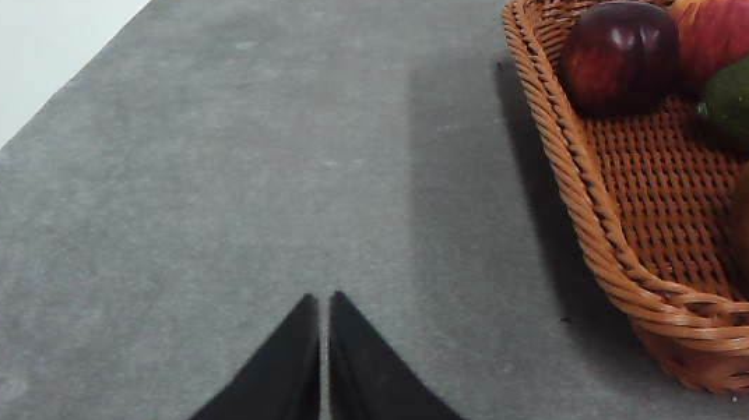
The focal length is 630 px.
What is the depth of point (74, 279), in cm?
31.3
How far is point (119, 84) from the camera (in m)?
0.508
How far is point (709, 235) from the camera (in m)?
0.283
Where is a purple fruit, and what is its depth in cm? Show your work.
Pixel: (621, 56)
Opposite edges: (618, 0), (618, 116)
Apparent size = 116 - 0 = 116 px
Actual size ≈ 6.4 cm
Distance from the camera = focal length * actual size / apparent size = 630 * 6.4 / 116 = 34.8 cm
